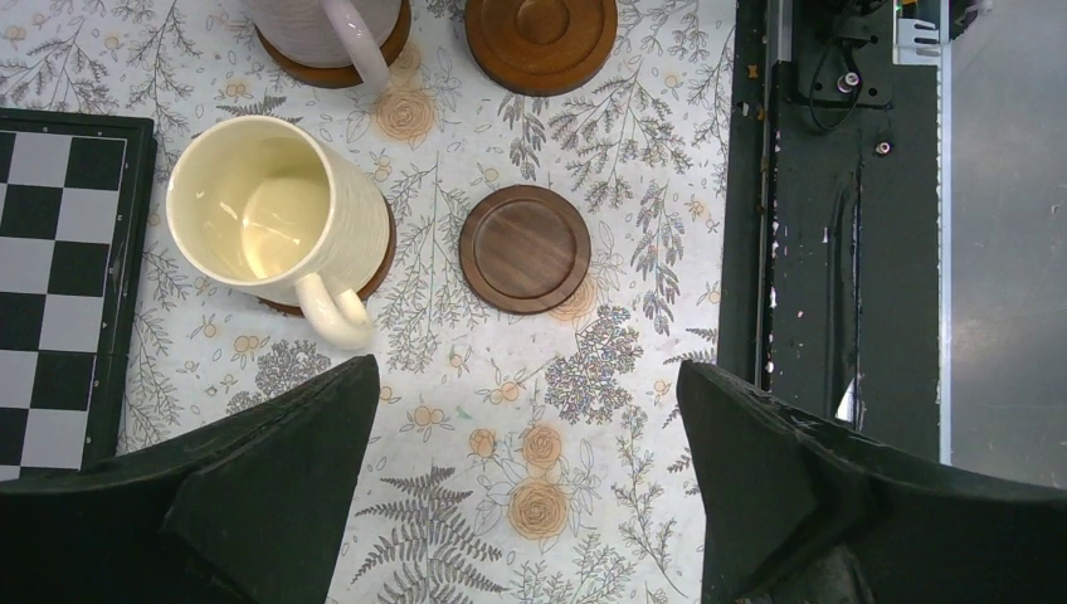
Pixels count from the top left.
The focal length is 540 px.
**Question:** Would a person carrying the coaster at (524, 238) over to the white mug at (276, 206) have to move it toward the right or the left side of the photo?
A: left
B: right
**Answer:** A

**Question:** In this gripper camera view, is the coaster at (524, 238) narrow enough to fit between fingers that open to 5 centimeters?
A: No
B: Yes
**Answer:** A

